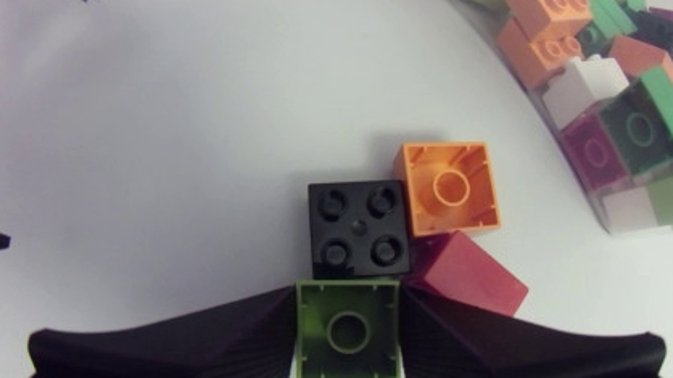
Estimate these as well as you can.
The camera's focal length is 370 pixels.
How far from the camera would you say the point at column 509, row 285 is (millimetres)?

Approx. 101 mm

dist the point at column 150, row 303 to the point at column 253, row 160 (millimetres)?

Approx. 70 mm

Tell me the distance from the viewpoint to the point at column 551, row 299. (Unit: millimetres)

Approx. 130 mm

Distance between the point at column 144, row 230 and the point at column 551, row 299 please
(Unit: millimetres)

Approx. 170 mm

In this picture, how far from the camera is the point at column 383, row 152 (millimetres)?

Approx. 145 mm

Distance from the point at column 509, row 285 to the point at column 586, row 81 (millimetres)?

Approx. 84 mm

